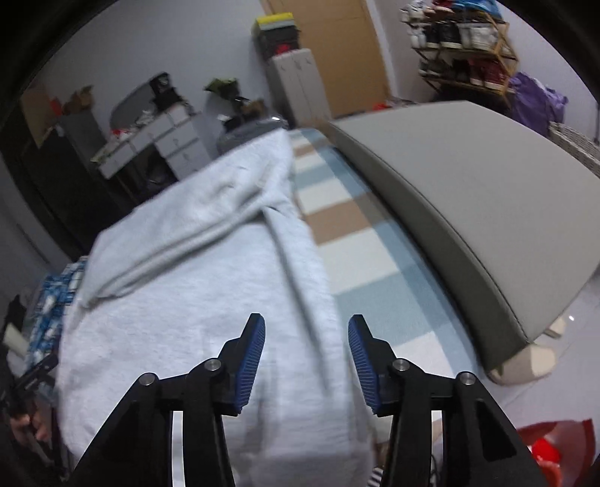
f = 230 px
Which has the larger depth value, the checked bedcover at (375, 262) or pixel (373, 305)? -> checked bedcover at (375, 262)
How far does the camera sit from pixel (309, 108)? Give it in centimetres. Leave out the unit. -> 137.6
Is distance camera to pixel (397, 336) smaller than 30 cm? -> yes
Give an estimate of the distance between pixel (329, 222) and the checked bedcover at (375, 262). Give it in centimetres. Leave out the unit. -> 8.0
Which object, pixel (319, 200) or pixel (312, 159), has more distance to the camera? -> pixel (312, 159)
